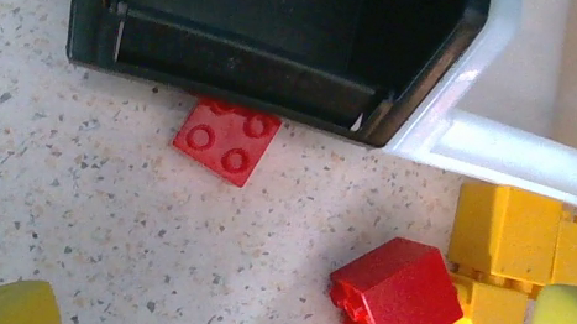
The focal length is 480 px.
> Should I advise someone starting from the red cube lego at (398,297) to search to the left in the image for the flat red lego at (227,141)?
yes
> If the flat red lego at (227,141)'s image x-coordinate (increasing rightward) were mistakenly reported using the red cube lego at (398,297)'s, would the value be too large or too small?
too large
